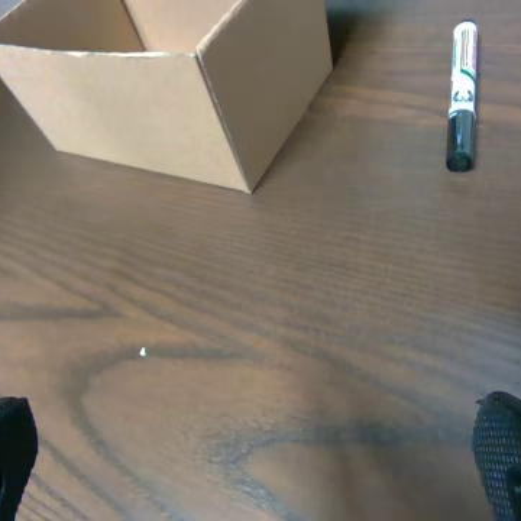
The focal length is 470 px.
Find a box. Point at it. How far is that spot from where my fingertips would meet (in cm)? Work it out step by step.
Where the fingertips would meet: at (248, 431), depth ≈ 9.5 cm
Box: at (164, 86), depth ≈ 24.8 cm
Ahead = object depth - fingertip depth = 24.8 - 9.5 = 15.3 cm
Right of the fingertips ≈ -4.5 cm
Down from the fingertips ≈ -12.6 cm
Distance = √(ahead² + right² + down²) = √(15.3² + (-4.5)² + (-12.6)²) = 20.3 cm
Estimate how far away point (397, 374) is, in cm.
20.8
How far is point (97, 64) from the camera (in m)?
0.26
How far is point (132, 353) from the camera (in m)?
0.25
